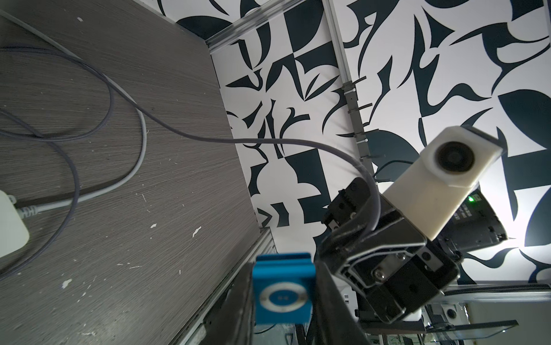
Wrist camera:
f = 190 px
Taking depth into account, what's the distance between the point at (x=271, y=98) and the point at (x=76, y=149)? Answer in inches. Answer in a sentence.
Measured in 3D, the distance from the point at (x=271, y=98) to the point at (x=76, y=149) is 22.4 inches.

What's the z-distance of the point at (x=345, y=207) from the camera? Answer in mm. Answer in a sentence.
The camera sees the point at (x=345, y=207) at a depth of 189 millimeters.

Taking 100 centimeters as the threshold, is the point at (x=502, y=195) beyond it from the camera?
No

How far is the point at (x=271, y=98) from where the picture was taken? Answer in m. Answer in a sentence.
Seen from the camera, the point at (x=271, y=98) lies at a depth of 0.743 meters.

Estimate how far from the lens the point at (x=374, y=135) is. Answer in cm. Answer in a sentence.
Relative to the camera, the point at (x=374, y=135) sits at a depth of 64.7 centimeters.

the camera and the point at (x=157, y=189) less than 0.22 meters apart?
No

